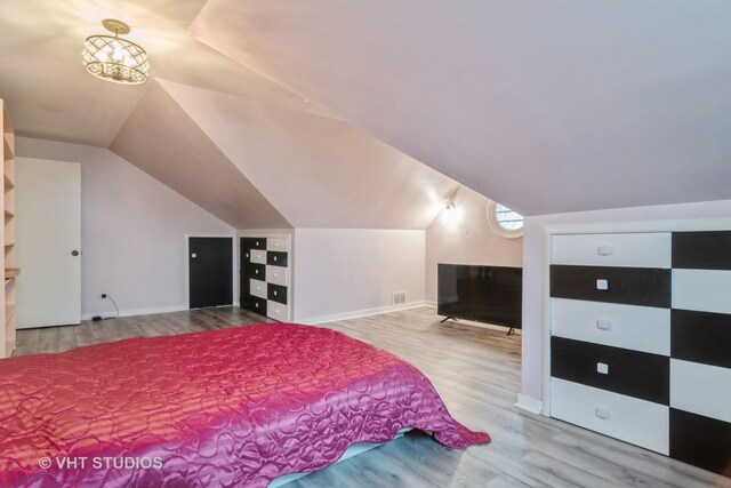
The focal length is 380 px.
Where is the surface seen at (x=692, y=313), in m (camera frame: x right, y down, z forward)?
(1.75, 0.37, 2.01)

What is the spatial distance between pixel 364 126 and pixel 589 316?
1.89 meters

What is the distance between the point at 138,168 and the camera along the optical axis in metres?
5.85

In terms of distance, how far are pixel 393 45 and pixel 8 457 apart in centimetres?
199

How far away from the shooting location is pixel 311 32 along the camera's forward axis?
5.56 feet

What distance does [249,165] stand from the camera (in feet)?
13.7

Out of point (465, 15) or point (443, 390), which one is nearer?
point (465, 15)

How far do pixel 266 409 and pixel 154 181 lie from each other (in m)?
5.51

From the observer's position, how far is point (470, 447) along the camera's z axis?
7.12ft

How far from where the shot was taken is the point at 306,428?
1711 millimetres

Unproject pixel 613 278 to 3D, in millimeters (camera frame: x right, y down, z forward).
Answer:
(1529, 211, 2314)

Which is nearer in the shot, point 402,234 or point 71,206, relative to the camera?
point 71,206

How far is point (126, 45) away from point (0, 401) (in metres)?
2.13

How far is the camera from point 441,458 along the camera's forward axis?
2.05 m

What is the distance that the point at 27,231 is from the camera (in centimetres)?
476

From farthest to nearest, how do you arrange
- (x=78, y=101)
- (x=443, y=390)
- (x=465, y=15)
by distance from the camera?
1. (x=78, y=101)
2. (x=443, y=390)
3. (x=465, y=15)

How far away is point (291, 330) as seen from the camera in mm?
2811

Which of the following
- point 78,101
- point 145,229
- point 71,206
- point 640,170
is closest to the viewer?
point 640,170

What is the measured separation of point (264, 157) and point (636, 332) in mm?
3651

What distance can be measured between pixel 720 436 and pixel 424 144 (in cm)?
218

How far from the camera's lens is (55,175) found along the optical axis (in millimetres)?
4883

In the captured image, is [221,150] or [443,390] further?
[221,150]

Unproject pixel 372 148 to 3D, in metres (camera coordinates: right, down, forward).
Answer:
(0.09, -1.16, 4.53)
